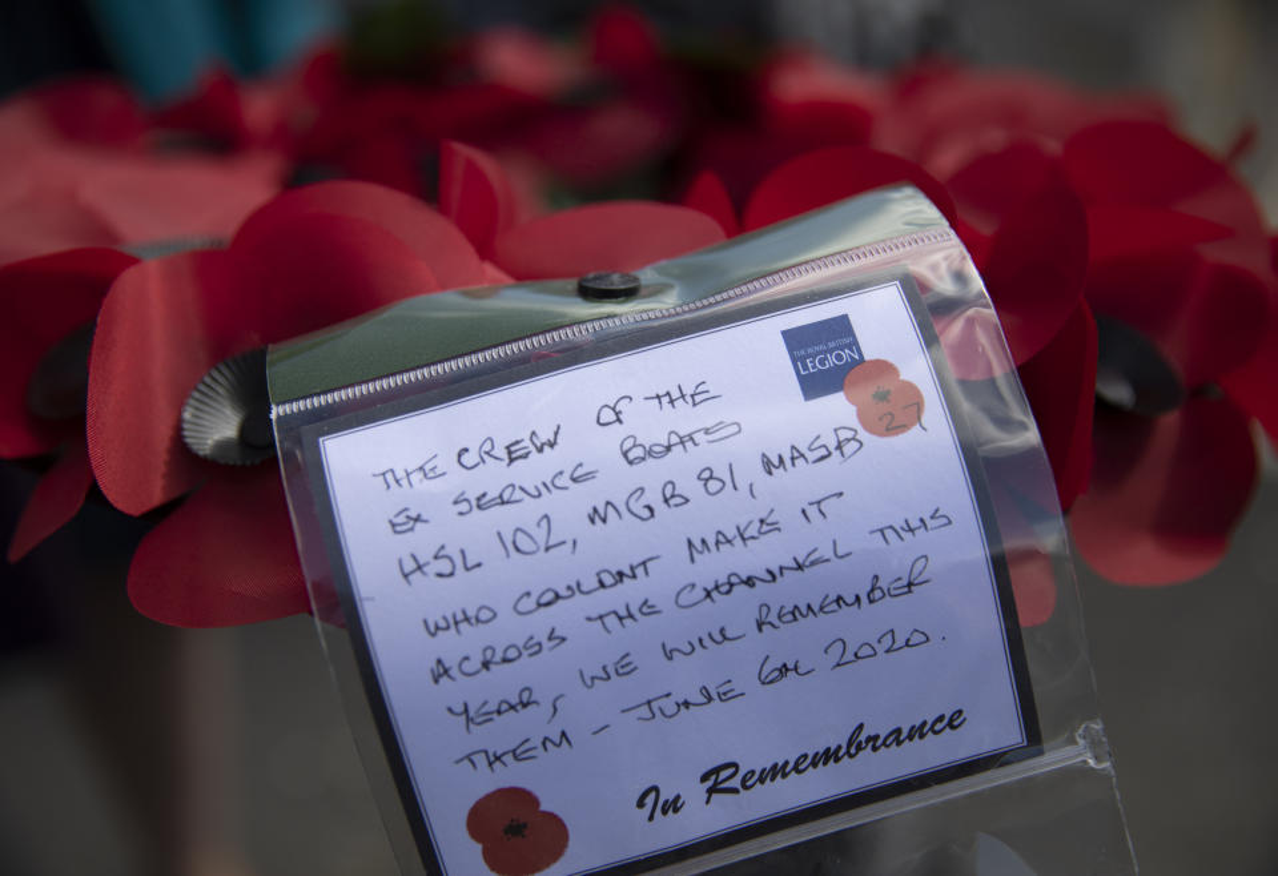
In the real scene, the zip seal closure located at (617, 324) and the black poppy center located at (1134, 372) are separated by 10 centimeters, point to point.
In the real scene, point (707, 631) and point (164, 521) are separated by 9 centimeters, point to point.
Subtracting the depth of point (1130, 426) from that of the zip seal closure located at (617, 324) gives -3 centimeters.
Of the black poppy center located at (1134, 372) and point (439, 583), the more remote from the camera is the black poppy center located at (1134, 372).
